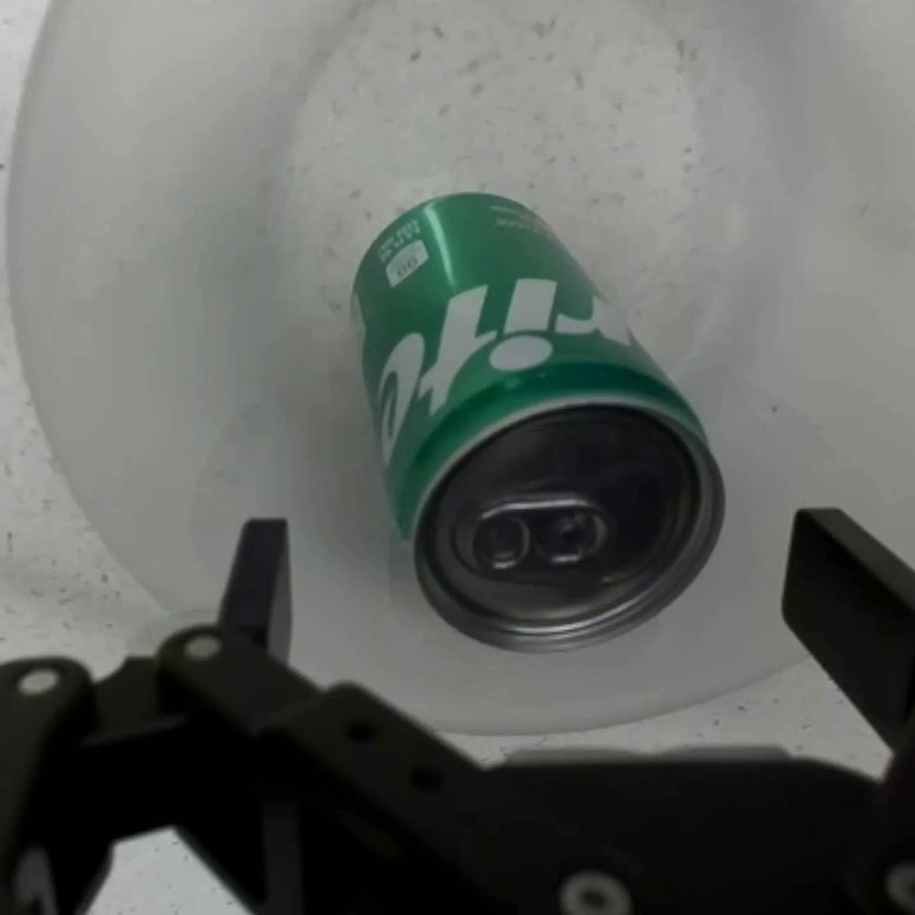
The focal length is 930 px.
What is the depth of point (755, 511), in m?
0.26
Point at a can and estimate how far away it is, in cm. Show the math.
Location: (550, 465)
Opposite edges: (385, 471), (656, 366)
Size in pixels = √((656 − 385)² + (471 − 366)²) = 291 px
Physical size ≈ 4.9 cm
Distance = focal length × physical size / size in pixels = 930 × 4.9 / 291 = 15.7 cm
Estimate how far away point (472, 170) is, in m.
0.23
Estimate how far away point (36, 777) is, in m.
0.09
